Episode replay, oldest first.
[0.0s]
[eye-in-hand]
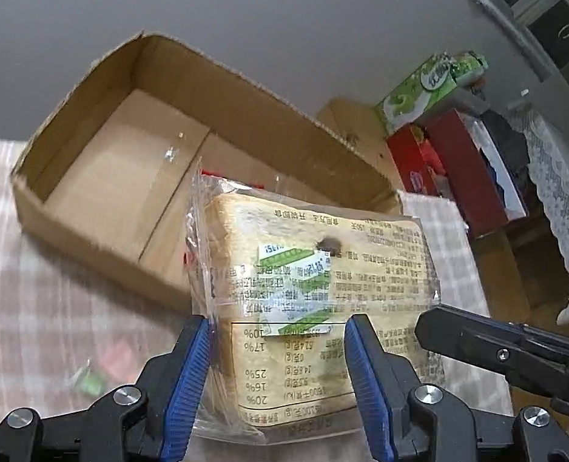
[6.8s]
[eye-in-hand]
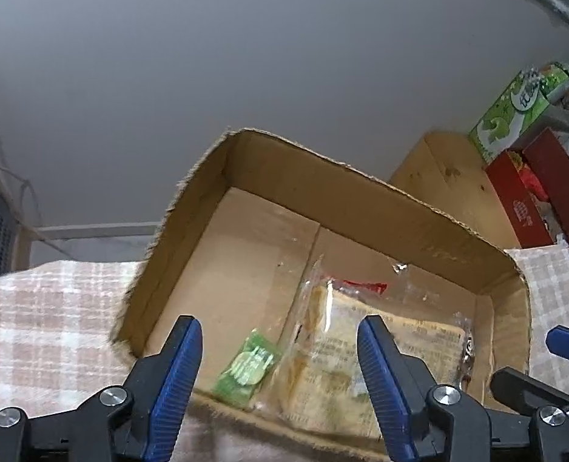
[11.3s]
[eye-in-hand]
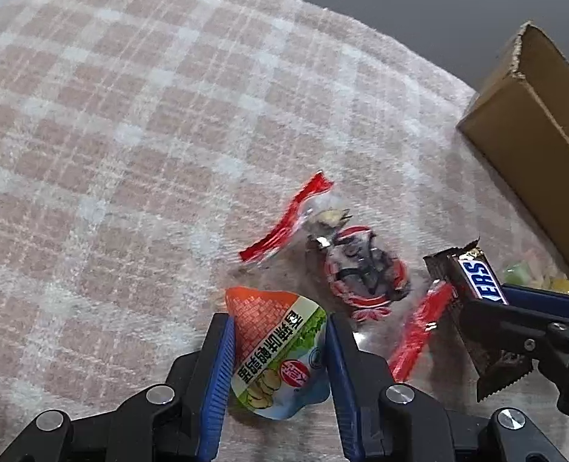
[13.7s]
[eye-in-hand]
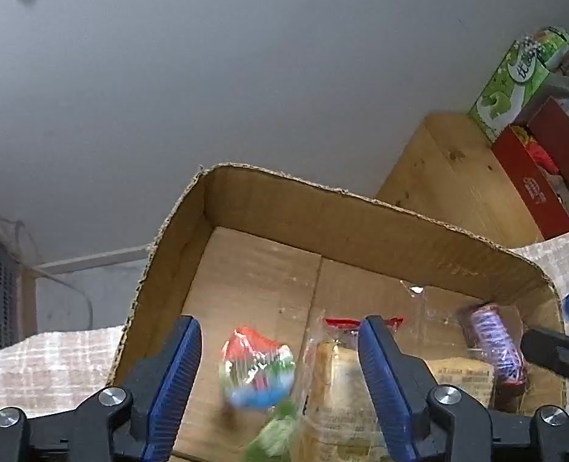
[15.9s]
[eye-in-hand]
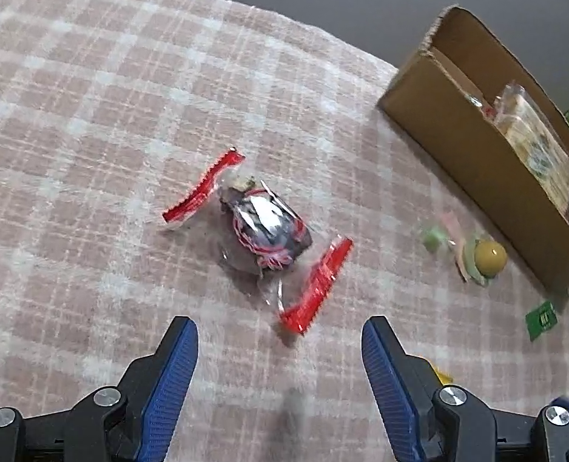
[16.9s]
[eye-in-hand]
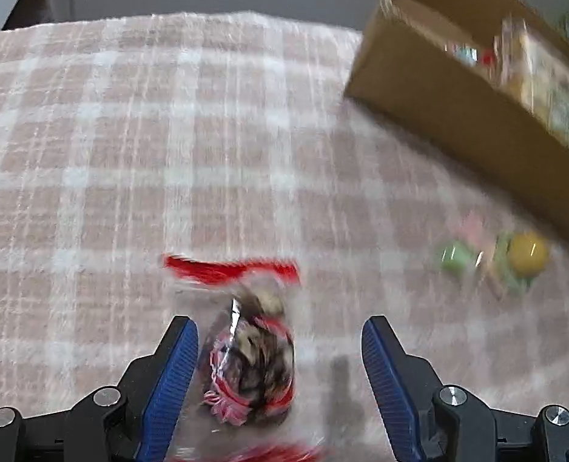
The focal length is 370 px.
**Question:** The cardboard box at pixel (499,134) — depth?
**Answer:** Maybe 17.4 centimeters.

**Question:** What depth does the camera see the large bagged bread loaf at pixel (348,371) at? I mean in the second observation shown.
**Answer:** About 19.1 centimeters from the camera.

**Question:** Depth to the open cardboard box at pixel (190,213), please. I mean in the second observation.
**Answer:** Its depth is about 23.5 centimeters.

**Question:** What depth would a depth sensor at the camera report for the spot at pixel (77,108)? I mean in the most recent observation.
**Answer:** Looks like 15.9 centimeters.

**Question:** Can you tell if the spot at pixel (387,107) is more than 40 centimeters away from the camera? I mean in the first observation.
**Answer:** yes

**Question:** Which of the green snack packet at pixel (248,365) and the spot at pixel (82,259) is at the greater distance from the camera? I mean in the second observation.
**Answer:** That would be the spot at pixel (82,259).

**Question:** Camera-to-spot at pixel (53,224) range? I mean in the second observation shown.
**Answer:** Depth: 84.6 centimeters.

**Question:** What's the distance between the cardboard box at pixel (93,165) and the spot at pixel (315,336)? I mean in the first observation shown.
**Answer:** Straight line: 20.8 centimeters.

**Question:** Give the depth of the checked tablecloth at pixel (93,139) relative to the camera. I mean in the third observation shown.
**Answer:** Somewhere near 14.5 centimeters.

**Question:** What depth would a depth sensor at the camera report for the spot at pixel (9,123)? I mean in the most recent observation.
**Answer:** 14.6 centimeters or so.

